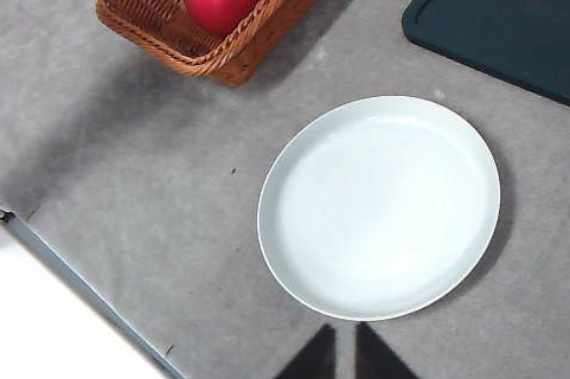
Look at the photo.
The forward distance from the fingertips along the tool axis to the white plate @ 379,203 is two hundred eighty-four millimetres.
The TCP must translate sideways to align with the white plate @ 379,203, by twenty-eight millimetres to the right.
